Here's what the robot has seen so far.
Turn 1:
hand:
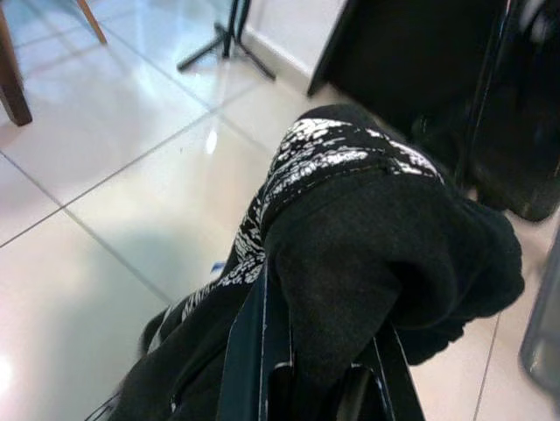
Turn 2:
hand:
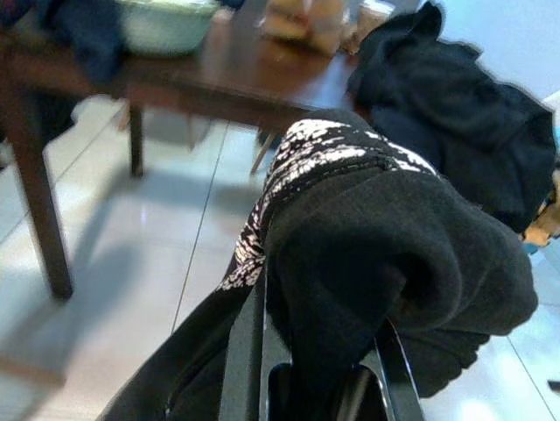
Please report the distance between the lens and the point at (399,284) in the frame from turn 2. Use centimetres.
Approx. 7 cm.
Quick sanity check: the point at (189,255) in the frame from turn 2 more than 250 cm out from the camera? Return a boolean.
False
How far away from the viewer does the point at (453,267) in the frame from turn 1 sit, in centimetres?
Approx. 7 cm.
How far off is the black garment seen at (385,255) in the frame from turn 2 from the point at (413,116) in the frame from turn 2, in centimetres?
Approx. 60 cm.
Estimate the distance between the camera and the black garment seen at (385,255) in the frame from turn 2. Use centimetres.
Approx. 6 cm.
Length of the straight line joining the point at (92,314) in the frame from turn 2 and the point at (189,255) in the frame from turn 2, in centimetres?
Approx. 31 cm.
